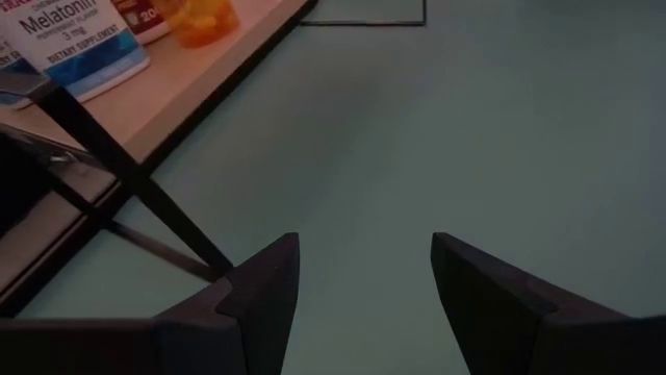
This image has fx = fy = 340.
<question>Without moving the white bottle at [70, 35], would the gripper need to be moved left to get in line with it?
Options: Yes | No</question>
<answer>Yes</answer>
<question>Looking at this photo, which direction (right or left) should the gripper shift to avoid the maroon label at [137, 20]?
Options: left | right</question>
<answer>right</answer>
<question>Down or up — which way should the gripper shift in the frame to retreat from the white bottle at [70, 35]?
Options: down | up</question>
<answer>down</answer>
